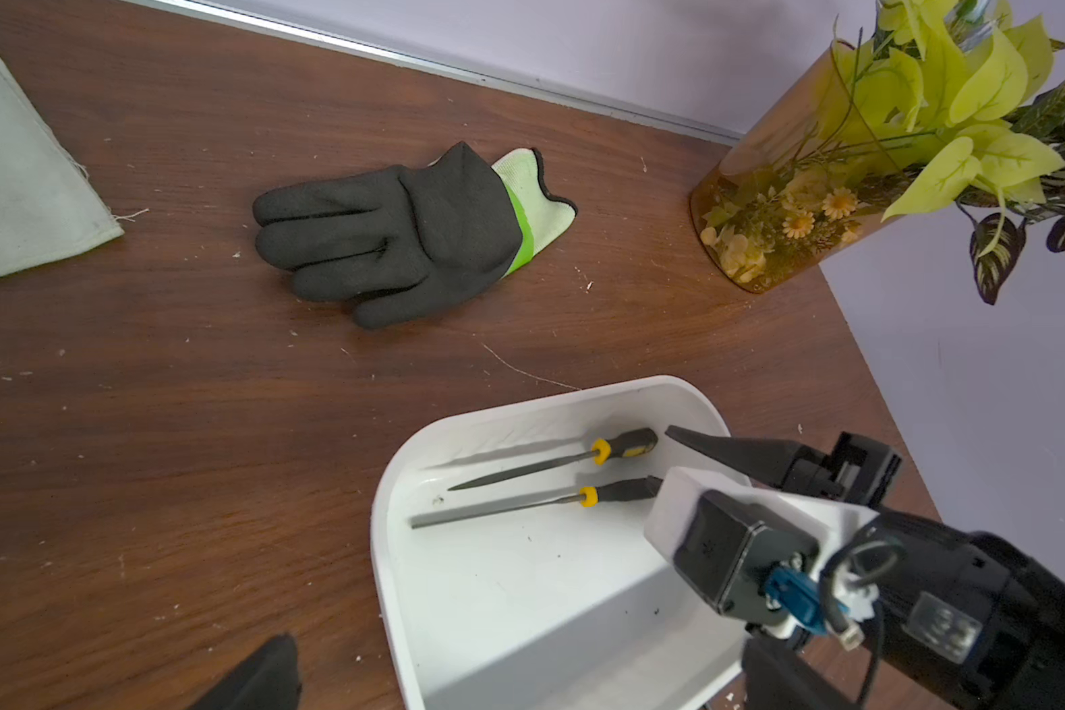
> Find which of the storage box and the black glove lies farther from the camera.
the black glove
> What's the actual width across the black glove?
approximately 10.4 cm
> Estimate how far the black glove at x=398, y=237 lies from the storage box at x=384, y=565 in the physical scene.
approximately 19.5 cm
